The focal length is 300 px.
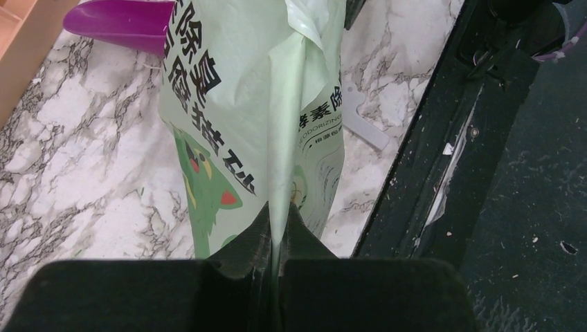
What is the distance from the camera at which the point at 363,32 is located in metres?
0.379

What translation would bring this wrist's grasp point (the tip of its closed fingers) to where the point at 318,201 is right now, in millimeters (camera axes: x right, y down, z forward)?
(21, 1, 40)

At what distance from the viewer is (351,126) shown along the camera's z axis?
36.2 centimetres

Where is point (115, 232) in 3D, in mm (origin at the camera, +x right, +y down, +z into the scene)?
(-193, 68, 318)

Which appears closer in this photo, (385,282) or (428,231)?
(385,282)

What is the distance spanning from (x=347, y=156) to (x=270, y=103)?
260 mm

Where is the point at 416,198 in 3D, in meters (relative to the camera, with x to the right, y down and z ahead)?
(0.148, 0.036, 0.369)

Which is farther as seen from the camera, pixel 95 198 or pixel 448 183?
pixel 448 183

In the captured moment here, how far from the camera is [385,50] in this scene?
38.1 centimetres

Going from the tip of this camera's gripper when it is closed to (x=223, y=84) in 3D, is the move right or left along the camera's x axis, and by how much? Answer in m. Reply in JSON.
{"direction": "left", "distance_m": 0.025}

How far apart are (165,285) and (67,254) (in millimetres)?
365

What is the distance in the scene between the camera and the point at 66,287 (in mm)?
32

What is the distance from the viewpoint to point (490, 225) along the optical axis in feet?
1.238

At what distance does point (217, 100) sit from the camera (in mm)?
138

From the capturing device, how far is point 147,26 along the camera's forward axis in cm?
32.0

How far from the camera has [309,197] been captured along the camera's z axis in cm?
17.2

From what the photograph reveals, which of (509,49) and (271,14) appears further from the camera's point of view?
(509,49)

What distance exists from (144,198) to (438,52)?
404 millimetres

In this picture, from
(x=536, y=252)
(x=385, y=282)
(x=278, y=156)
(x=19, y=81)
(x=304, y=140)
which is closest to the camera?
(x=385, y=282)

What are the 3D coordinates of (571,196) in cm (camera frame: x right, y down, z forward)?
(36.9, 3.7, 39.8)

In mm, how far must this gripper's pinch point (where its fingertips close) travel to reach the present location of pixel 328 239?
214

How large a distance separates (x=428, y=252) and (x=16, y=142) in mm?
474

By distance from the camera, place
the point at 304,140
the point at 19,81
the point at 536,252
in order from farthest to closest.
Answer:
the point at 536,252
the point at 19,81
the point at 304,140

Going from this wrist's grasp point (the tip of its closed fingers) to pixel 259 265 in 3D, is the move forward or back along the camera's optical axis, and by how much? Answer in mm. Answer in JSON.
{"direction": "back", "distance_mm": 75}

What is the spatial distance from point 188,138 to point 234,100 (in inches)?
2.89

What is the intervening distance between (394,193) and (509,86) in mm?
221

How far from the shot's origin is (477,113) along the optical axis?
388mm
